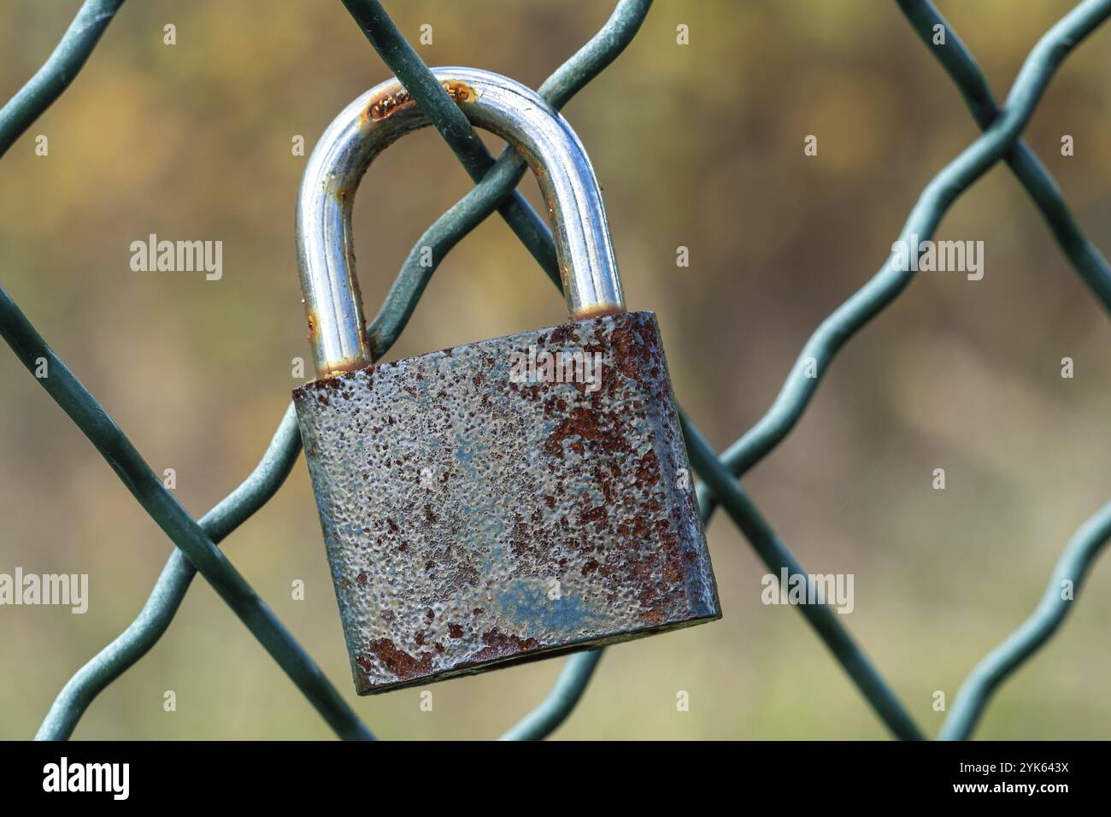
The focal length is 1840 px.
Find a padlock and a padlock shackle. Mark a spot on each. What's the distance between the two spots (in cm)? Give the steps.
Padlock: pixel (493, 437), depth ≈ 21.4 cm
Padlock shackle: pixel (390, 126), depth ≈ 22.4 cm
Difference across the image ≈ 4.0 cm
Depth difference = 22.4 − 21.4 = 1.0 cm
Total distance = √(difference across the image² + depth difference²) = √(4.0² + 1.0²) = 4.1 cm
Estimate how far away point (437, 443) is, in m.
0.214
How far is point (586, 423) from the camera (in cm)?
21.4
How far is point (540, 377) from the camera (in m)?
0.214
